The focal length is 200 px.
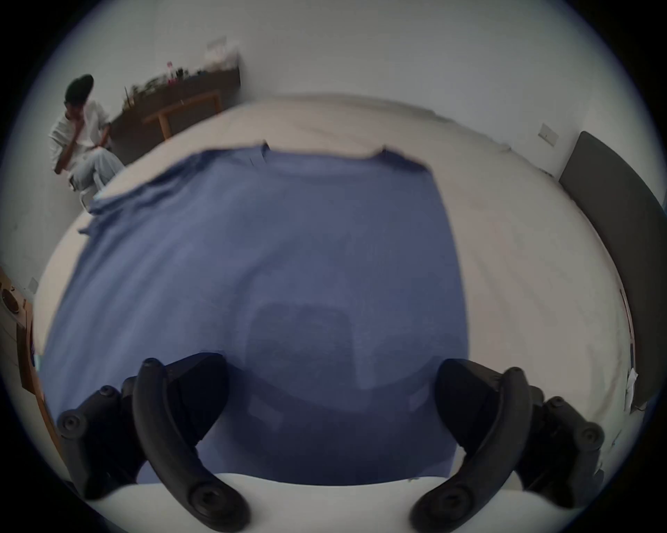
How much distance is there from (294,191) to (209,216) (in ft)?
0.344

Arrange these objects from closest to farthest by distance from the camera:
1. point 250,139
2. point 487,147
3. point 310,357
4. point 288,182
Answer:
point 310,357, point 288,182, point 250,139, point 487,147

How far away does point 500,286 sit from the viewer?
138mm

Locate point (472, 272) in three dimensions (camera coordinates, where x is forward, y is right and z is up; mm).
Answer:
(145, 120, -5)

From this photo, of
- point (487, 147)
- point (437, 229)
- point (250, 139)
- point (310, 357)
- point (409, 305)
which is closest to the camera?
point (310, 357)

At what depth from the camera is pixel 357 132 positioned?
1.139 feet

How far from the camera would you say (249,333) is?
0.418 feet

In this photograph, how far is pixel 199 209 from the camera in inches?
7.92

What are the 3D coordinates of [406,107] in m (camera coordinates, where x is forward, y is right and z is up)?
(0.722, 0.357, 0.785)

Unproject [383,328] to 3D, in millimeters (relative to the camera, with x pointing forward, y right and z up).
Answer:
(134, 35, -44)

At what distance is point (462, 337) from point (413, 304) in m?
0.051

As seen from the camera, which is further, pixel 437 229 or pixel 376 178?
pixel 376 178

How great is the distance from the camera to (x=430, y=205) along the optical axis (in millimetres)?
218

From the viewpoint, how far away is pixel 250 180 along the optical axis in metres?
0.223

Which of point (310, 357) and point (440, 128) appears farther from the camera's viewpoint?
point (440, 128)

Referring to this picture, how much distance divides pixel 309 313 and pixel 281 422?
7.6 cm

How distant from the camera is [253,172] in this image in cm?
21.8

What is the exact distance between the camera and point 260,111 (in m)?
0.503

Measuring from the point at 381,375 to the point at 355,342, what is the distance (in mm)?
29

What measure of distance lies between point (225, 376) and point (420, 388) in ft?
0.422

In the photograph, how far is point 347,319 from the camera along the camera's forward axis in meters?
0.137

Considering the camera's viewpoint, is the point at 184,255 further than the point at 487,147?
No

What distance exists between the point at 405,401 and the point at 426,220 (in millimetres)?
179
